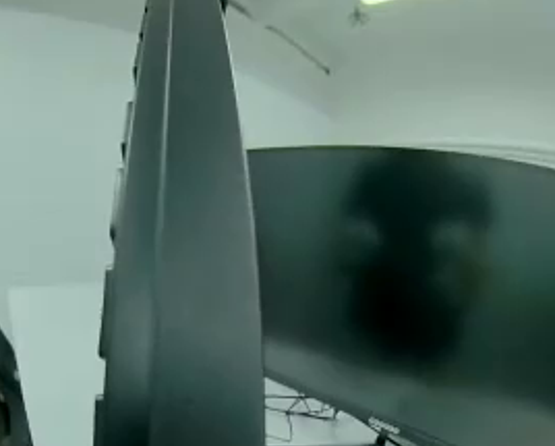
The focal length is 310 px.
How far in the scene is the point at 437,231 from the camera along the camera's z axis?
1.297 ft

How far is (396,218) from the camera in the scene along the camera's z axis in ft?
1.375

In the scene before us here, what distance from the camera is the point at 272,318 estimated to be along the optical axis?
0.497 meters

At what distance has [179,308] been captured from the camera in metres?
0.065

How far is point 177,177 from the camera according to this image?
0.084 metres

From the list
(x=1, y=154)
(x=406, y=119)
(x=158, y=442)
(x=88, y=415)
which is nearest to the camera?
(x=158, y=442)

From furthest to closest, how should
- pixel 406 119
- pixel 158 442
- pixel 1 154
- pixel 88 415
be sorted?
pixel 406 119
pixel 1 154
pixel 88 415
pixel 158 442

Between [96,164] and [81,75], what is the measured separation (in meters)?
0.656

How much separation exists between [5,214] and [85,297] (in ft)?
3.160

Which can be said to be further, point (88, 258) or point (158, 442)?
point (88, 258)

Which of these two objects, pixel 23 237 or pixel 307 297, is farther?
pixel 23 237

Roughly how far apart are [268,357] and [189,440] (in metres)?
0.479

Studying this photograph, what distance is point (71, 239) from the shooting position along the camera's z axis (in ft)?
5.805

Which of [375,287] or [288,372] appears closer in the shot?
[375,287]

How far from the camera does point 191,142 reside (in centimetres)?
9.2

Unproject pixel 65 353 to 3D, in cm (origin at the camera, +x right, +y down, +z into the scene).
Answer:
(-51.7, 30.4, 60.2)

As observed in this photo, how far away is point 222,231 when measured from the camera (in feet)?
0.263

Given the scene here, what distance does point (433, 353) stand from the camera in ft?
1.264

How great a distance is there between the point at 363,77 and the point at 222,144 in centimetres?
428.9

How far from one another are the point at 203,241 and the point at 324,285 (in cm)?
40.1

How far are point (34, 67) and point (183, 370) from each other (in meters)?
2.462

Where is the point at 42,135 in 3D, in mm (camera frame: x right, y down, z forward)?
(-1418, -665, 1688)

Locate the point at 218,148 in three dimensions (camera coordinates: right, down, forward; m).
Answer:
(-0.016, -0.022, 0.095)
